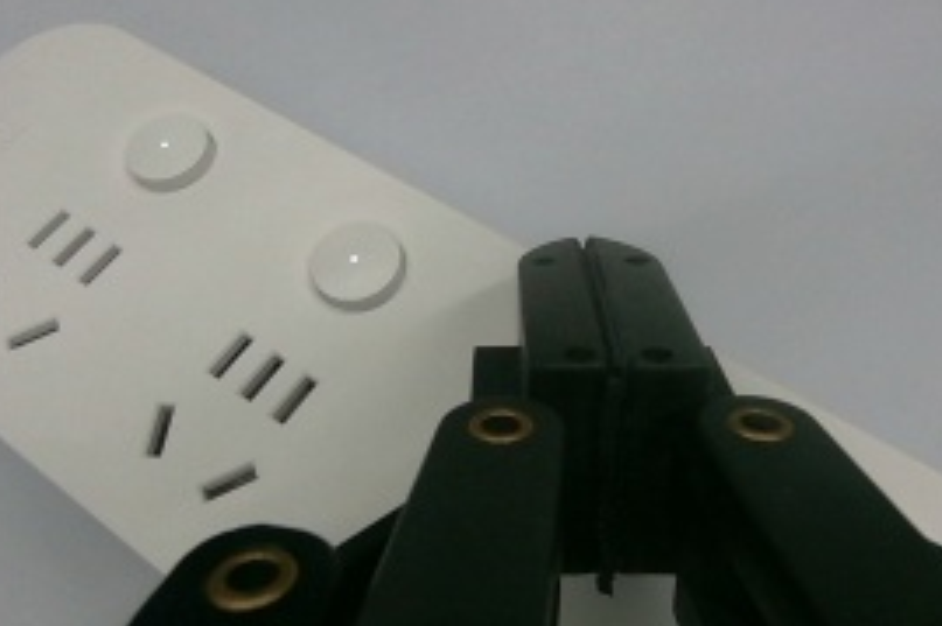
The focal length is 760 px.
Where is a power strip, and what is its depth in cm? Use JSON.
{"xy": [187, 299], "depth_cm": 11.6}
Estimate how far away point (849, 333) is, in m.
0.140
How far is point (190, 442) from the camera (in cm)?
10.5
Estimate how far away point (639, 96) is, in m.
0.169
